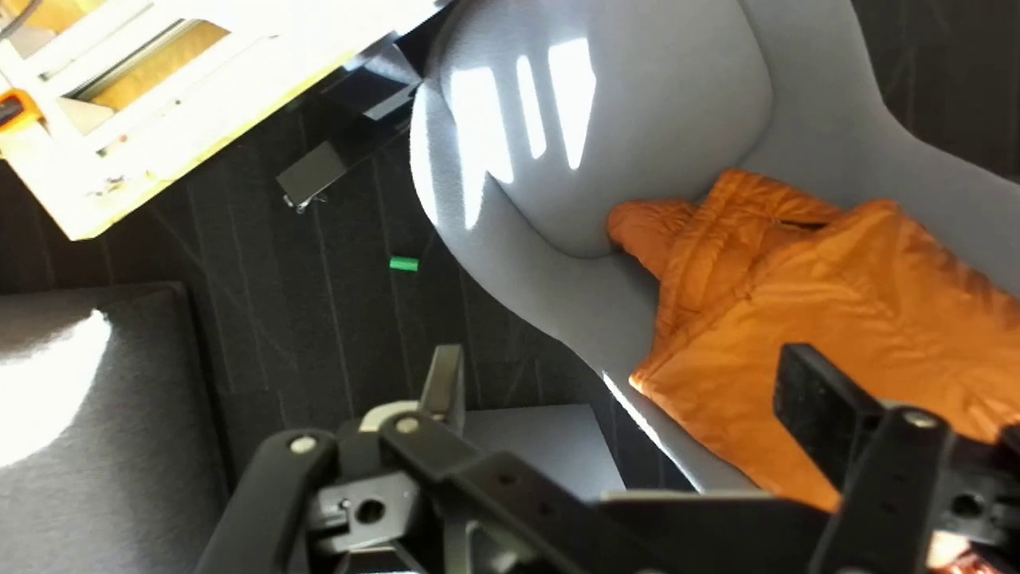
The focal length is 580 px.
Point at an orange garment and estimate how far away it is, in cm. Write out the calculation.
Location: (781, 269)
Edge pixels: (711, 449), (899, 209)
Size in the image = √((899 - 711)² + (449 - 209)²) = 305 px
True size ≈ 33.2 cm
Depth = focal length × true size / size in the image = 580 × 33.2 / 305 = 63.1 cm
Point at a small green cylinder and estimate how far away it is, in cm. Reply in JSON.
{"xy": [405, 264], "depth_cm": 129.1}
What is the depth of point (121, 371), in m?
1.020
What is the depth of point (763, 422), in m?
0.624
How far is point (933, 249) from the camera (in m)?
0.616
